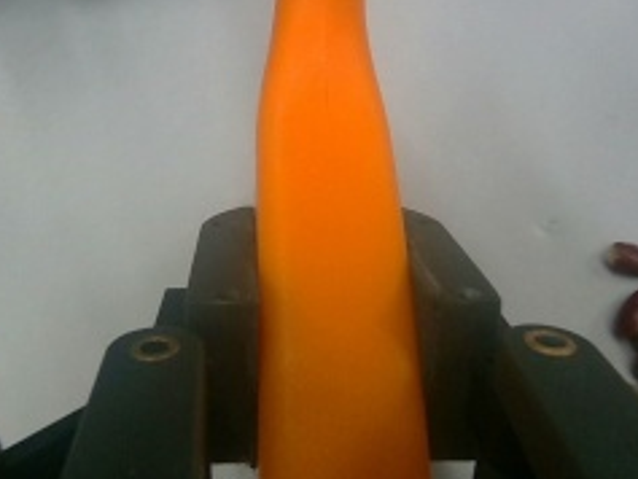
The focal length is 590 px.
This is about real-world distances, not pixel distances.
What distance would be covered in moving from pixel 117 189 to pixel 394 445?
133 mm

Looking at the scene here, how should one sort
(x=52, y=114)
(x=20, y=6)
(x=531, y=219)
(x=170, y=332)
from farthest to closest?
(x=20, y=6) > (x=52, y=114) > (x=531, y=219) > (x=170, y=332)

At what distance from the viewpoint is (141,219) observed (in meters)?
0.173

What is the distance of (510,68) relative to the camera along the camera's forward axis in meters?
0.168

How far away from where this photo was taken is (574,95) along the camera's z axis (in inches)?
6.32

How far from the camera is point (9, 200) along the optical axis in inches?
7.33

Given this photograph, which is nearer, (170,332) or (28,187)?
(170,332)

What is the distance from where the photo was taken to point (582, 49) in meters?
0.166

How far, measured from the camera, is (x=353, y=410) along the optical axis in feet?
0.251

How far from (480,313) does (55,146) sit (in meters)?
0.163

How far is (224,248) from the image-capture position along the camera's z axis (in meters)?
0.091

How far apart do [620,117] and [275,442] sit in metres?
0.128

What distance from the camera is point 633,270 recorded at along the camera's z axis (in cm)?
13.9

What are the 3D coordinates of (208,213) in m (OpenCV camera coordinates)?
(-0.032, -0.007, 0.169)

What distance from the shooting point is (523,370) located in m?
0.068

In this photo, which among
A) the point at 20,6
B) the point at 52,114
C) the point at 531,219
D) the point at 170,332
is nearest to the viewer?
the point at 170,332

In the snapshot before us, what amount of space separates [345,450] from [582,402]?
0.029 metres

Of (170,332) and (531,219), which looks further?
(531,219)

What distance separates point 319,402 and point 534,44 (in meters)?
0.133

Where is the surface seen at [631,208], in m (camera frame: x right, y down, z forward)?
(0.074, -0.007, 0.146)

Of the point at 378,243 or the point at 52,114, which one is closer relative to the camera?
the point at 378,243

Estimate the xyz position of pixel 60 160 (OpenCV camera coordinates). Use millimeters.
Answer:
(-86, -26, 188)

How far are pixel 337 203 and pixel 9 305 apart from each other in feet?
0.424
